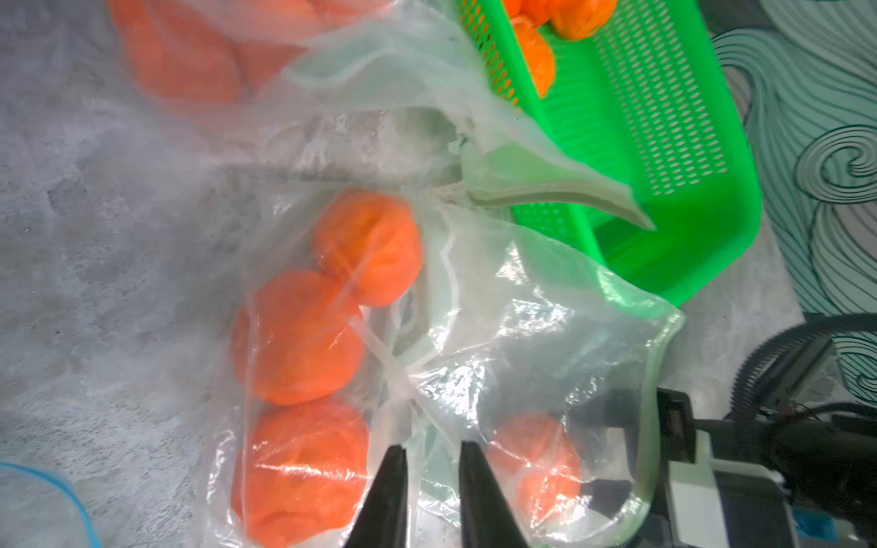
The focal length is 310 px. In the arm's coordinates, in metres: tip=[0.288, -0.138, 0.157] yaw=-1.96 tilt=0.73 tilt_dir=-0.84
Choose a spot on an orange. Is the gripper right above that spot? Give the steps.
Orange: at (299, 471)
Where the gripper would land: (362, 384)
Error right in the image ≈ -0.040 m
Error up in the image ≈ -0.026 m
Image right, in the arm's axes = (cos(yaw), sin(yaw)) = (cos(-1.96), sin(-1.96)) = (-0.379, -0.925)
Image up, in the arm's axes = (-sin(yaw), cos(yaw)) = (0.925, -0.379)
Move = error right × image right + error up × image up = -0.040 × (-0.379, -0.925) + (-0.026) × (0.925, -0.379) = (-0.009, 0.047) m
Target = tip + move = (0.288, -0.138) + (-0.009, 0.047) = (0.279, -0.091) m
Length of the move = √((-0.009)² + 0.047²) = 0.048 m
Lined up (within 0.02 m)? 0.048 ≥ 0.02, so no
